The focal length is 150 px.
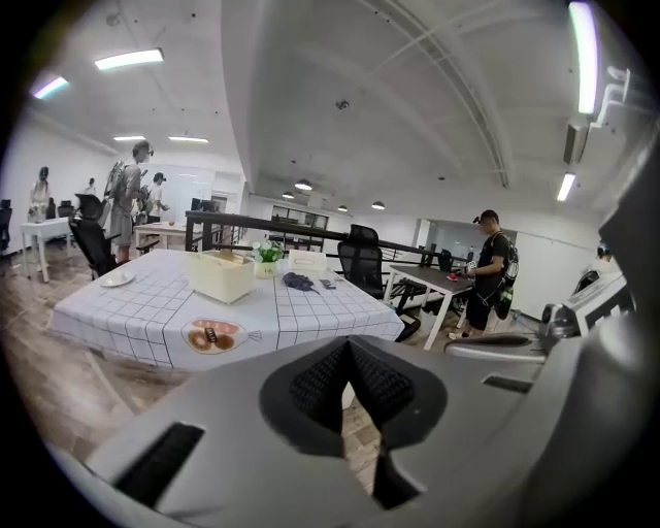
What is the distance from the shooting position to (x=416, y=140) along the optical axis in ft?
8.818

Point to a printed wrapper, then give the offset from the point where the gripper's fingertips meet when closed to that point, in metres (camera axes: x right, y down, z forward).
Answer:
(212, 336), offset (-0.311, 0.127, 0.177)

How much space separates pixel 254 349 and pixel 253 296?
0.673 feet

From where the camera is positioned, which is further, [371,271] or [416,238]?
[416,238]

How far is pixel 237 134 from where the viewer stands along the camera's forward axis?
4.942 feet

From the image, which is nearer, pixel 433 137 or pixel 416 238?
pixel 433 137

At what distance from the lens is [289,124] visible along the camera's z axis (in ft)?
8.176

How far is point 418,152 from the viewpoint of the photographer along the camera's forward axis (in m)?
3.041

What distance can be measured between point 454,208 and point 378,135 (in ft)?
10.526

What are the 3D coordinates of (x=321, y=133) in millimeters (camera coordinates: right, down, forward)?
(-429, -2765, 2828)

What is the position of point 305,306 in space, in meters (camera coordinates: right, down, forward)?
(-0.123, 0.162, 0.526)

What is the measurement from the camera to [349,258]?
1.336 m

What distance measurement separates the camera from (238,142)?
5.654 ft

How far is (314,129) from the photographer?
2691 millimetres

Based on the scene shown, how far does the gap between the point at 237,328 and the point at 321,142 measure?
407.5cm

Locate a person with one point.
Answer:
(487, 270)

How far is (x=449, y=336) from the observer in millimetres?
1709

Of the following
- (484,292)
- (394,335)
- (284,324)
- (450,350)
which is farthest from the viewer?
(484,292)

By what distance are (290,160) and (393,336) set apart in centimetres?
484.2
